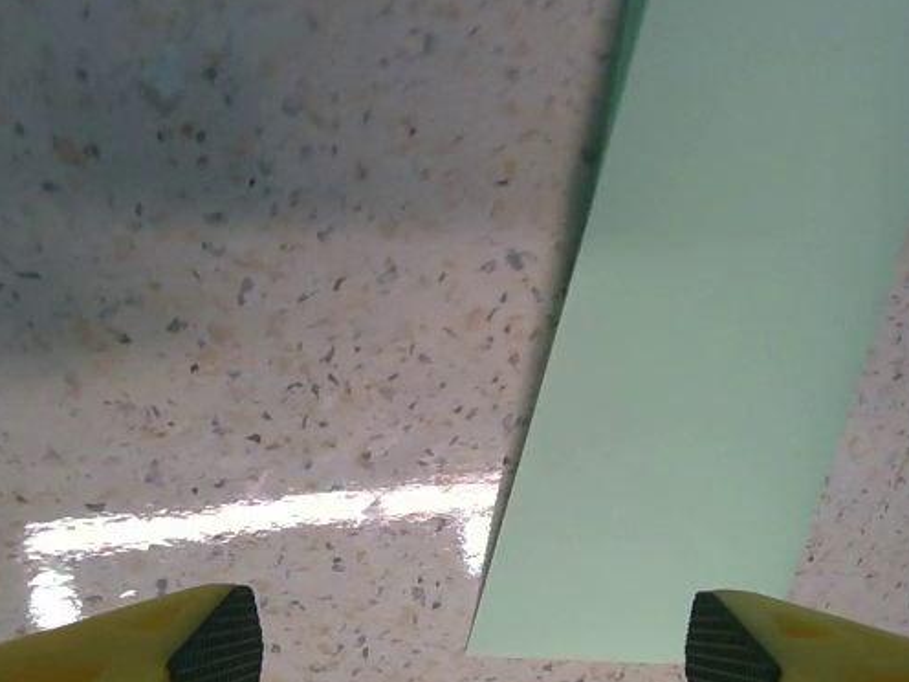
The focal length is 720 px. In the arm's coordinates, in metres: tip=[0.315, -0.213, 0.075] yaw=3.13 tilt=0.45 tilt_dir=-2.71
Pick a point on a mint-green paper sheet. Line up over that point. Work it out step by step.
Mint-green paper sheet: pixel (803, 43)
Spot straight below the gripper: (356, 446)
Offset right in the image ~ 0.106 m
Offset up in the image ~ 0.081 m
Image right, in the arm's axes = (cos(yaw), sin(yaw)) = (cos(3.13), sin(3.13)) = (-1.000, 0.012)
Image up, in the arm's axes = (-sin(yaw), cos(yaw)) = (-0.012, -1.000)
Move = offset right * image right + offset up * image up = 0.106 * (-1.000, 0.012) + 0.081 * (-0.012, -1.000) = (-0.107, -0.080) m
New position = tip + move = (0.315, -0.213) + (-0.107, -0.080) = (0.208, -0.293) m
Distance to move = sqrt((-0.107)**2 + (-0.080)**2) = 0.134 m
Lined up before moving (within 0.02 m)? 0.134 >= 0.02, so no
